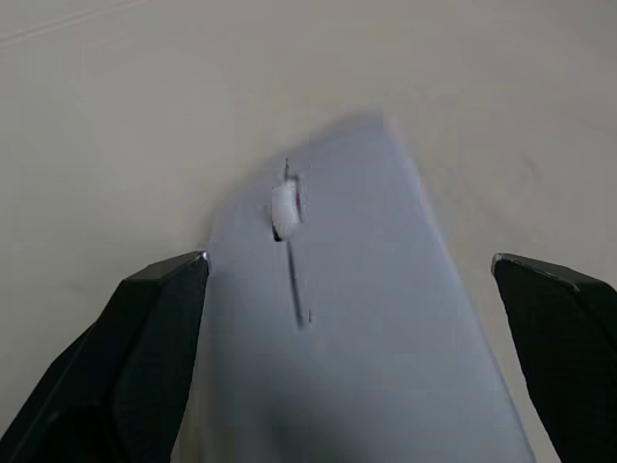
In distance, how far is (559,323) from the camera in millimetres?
77

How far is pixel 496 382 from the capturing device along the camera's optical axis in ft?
0.300

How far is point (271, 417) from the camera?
0.082 m

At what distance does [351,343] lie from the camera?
0.087 m

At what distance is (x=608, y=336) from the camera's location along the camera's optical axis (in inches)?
2.58

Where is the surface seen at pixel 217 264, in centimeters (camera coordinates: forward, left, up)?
(10.8, 2.1, -0.8)

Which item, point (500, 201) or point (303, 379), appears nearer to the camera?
point (303, 379)

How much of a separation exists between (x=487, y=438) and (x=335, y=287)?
0.131ft

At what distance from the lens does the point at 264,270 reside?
10.0 centimetres

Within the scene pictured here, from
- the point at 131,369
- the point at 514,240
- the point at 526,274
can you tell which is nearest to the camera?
the point at 131,369

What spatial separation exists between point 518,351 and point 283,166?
0.266 feet

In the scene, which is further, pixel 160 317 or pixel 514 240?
pixel 514 240

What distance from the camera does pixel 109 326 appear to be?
6.7cm

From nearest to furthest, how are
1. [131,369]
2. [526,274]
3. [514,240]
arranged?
[131,369] → [526,274] → [514,240]

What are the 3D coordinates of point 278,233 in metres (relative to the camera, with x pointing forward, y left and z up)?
(0.106, 0.007, 0.000)

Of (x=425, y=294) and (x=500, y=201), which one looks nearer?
(x=425, y=294)

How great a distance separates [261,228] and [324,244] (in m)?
0.018

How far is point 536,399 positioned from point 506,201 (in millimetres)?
74

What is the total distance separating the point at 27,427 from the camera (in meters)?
0.057

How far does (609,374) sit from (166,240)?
0.103 metres

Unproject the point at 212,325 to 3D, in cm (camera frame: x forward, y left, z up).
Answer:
(9.8, 2.0, -2.0)

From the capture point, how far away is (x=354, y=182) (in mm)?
126

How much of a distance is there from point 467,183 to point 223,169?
0.247 ft
